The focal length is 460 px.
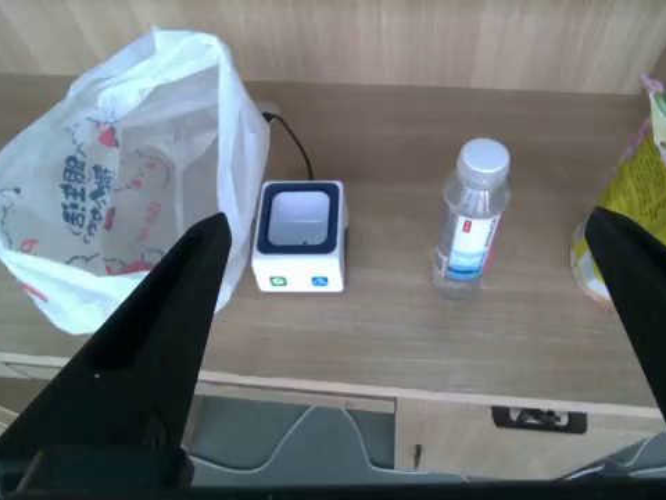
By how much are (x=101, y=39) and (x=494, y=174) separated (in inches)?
25.53

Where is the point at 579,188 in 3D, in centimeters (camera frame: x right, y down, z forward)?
(33.0, -8.3, 57.3)

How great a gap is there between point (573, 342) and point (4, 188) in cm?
57.6

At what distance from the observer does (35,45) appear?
72.6cm

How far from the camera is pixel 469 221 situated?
0.366 m

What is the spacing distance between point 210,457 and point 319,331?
743mm

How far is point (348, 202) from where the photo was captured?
0.584 metres

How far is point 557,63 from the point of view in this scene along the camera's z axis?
2.080 feet

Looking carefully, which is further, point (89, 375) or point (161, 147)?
point (161, 147)

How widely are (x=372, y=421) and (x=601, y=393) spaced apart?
0.716 metres

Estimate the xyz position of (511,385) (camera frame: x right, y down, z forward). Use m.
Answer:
(0.182, 0.138, 0.444)

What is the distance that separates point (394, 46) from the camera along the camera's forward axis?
64.8cm

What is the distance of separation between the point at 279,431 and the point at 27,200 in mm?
810

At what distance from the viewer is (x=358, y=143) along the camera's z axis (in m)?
0.644

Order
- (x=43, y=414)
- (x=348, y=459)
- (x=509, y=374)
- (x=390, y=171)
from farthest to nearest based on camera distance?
(x=348, y=459), (x=390, y=171), (x=509, y=374), (x=43, y=414)

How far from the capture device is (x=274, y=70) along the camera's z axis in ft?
2.353

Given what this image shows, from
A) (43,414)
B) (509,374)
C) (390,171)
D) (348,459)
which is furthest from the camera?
(348,459)

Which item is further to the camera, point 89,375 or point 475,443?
point 475,443

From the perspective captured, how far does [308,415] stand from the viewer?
42.91 inches

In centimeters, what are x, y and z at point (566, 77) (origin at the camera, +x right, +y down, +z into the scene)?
(35.6, -26.4, 65.1)

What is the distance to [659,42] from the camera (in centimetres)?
58.6

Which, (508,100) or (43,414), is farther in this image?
(508,100)

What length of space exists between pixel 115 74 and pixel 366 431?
88.7 centimetres
